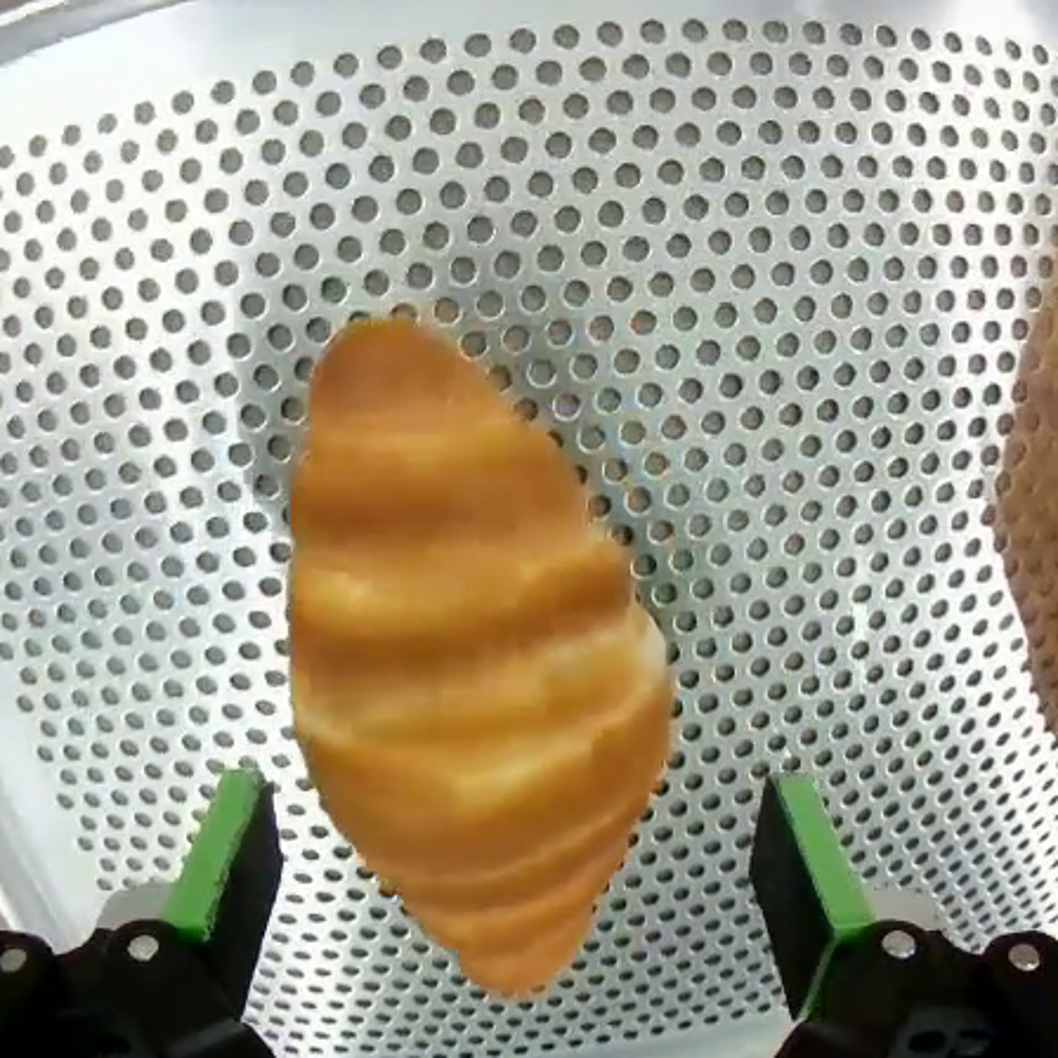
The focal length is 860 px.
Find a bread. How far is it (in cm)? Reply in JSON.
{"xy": [482, 697], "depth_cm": 13.2}
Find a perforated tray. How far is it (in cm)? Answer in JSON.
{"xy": [766, 230], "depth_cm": 15.3}
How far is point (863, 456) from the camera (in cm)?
16.9
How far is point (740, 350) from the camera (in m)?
0.162
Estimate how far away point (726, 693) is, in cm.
18.6
